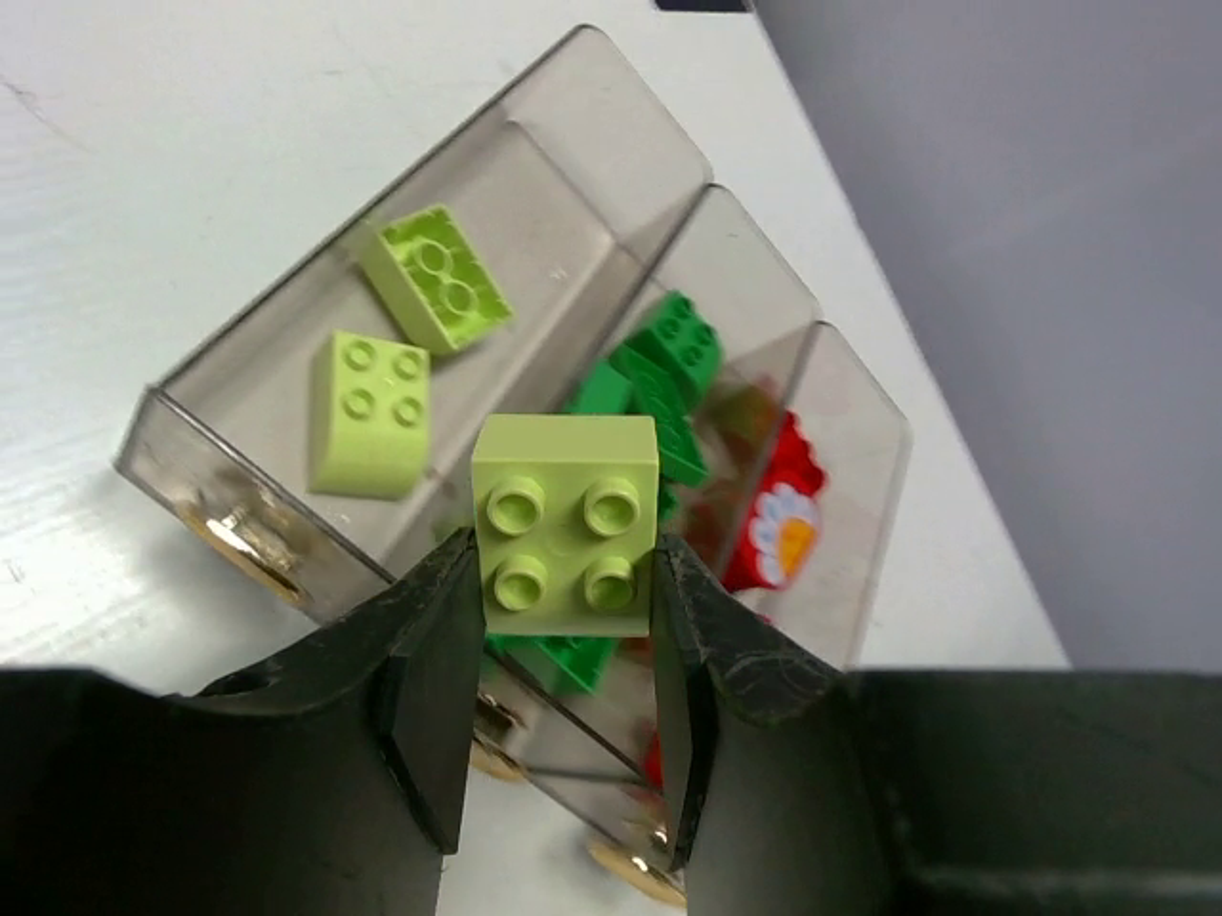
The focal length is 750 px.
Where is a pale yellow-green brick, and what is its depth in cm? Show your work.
Position in the image: (568, 523)
Endpoints: (562, 635), (567, 414)
Size in pixels = √((567 − 562)² + (635 − 414)²) = 221 px
Actual size ≈ 4.2 cm
Depth = focal length × actual size / size in pixels = 750 × 4.2 / 221 = 14.3 cm
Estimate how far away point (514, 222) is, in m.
0.318
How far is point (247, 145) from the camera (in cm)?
25.2
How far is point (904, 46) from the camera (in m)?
0.512
